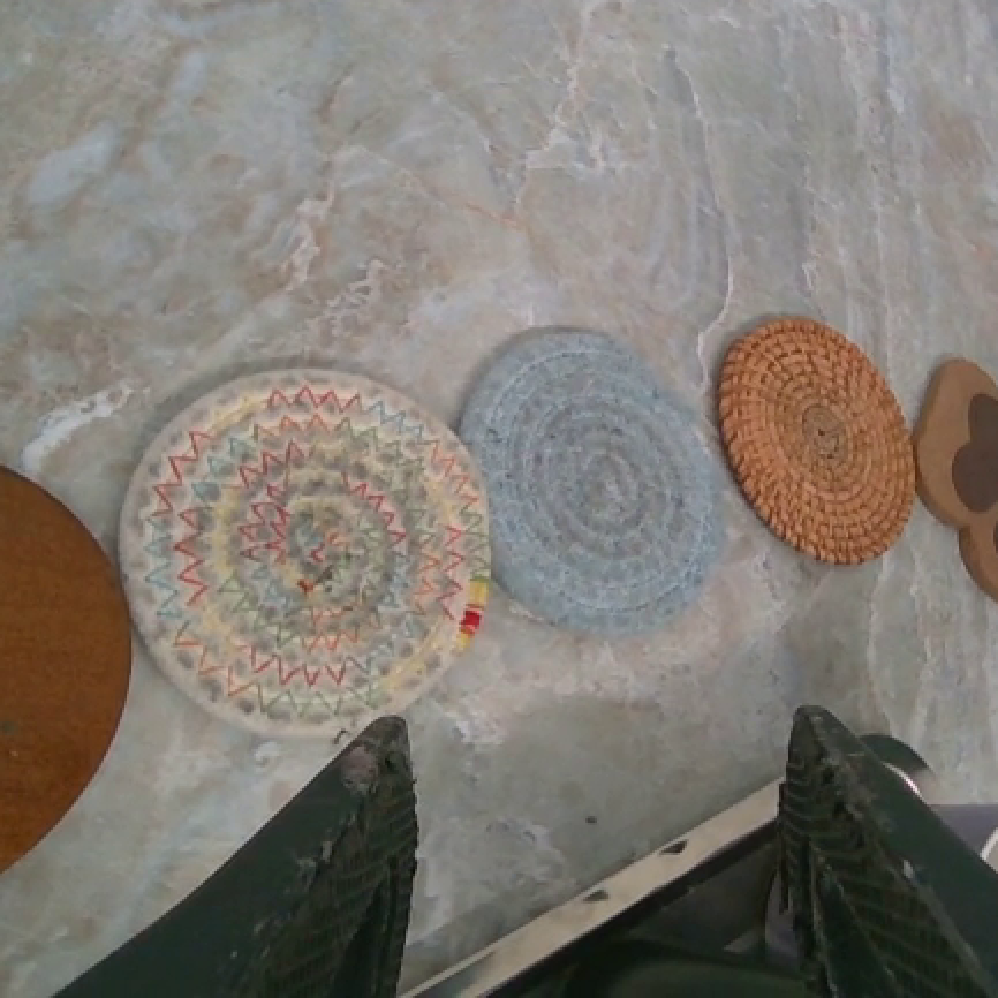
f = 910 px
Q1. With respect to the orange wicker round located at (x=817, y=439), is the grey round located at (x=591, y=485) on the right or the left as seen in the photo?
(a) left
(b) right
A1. (a) left

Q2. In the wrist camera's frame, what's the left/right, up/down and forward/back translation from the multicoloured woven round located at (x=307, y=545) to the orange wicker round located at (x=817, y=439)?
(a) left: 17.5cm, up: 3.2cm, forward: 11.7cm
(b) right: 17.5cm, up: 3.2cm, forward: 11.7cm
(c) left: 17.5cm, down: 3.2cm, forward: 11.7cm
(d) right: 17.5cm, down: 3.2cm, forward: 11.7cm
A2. (b) right: 17.5cm, up: 3.2cm, forward: 11.7cm

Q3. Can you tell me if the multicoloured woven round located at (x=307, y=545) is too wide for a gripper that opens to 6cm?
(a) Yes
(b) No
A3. (a) Yes

